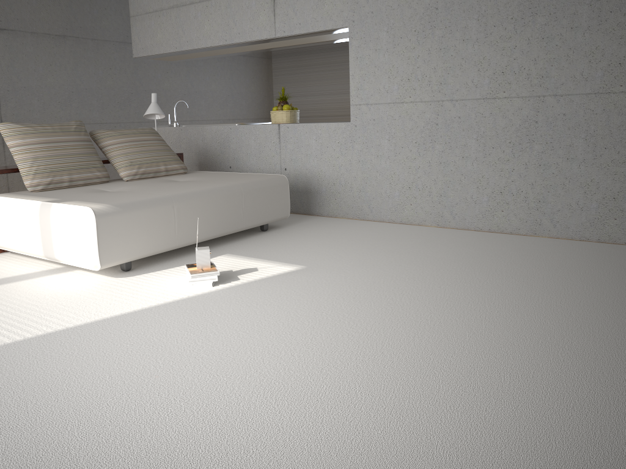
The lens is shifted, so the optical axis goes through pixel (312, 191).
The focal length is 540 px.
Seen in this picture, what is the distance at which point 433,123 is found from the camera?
5.04m

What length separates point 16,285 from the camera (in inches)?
145

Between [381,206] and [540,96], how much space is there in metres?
1.81

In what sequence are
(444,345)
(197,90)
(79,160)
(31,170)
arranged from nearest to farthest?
1. (444,345)
2. (31,170)
3. (79,160)
4. (197,90)

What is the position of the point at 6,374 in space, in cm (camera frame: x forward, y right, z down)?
(236, -134, 80)

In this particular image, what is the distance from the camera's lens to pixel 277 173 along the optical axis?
6.19 meters

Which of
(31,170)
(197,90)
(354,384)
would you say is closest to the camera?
(354,384)

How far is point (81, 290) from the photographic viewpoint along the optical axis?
11.5ft

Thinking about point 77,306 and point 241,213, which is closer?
point 77,306

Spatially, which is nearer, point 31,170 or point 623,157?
point 623,157

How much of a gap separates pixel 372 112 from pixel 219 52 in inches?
105

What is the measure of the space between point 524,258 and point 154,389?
284cm

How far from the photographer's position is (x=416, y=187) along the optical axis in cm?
522

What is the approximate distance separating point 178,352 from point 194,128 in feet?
15.4

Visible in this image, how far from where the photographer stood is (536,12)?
4.41 meters

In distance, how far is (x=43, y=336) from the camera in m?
2.77

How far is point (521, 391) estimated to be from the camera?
6.80 feet

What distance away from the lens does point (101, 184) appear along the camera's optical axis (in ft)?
16.6

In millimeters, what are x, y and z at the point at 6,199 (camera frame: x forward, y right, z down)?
(4277, -2427, 69)

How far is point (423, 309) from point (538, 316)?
23.3 inches

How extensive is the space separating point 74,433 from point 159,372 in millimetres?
478

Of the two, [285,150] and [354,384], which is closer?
[354,384]

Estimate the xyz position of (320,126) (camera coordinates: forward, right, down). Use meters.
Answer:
(5.77, 0.08, -0.69)
